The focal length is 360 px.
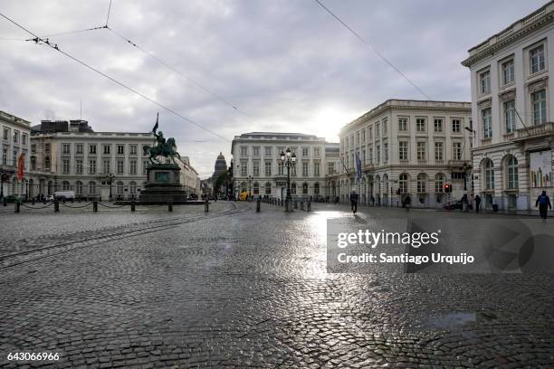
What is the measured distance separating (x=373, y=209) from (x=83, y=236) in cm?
2904

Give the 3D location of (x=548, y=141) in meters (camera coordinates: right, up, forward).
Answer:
(19.36, 3.07, 25.42)

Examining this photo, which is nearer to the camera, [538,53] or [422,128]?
[538,53]

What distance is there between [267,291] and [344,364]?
82.9 inches

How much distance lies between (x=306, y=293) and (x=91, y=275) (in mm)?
3464

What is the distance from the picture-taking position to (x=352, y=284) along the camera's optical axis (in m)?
5.14

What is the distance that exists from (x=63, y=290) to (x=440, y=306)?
478 centimetres

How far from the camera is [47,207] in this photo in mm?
32844

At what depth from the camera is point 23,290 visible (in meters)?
4.76

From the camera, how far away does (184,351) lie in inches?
116

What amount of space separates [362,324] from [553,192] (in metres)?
29.1

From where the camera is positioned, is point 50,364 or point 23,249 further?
point 23,249

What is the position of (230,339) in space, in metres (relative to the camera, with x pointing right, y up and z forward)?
(-0.42, -1.39, 3.19)

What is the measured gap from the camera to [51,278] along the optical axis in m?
5.48

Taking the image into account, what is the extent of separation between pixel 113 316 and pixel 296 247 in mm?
5405

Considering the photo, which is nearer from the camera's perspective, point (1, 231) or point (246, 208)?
point (1, 231)

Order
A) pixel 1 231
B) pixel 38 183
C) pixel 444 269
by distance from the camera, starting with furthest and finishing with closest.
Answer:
pixel 38 183 → pixel 1 231 → pixel 444 269

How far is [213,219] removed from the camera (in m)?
18.5

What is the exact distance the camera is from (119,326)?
3.46 m

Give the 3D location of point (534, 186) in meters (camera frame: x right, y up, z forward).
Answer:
(19.63, -0.17, 27.14)

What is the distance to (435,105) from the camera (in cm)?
5166

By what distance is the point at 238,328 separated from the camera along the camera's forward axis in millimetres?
3436

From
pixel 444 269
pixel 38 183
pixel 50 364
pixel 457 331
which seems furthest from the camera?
pixel 38 183
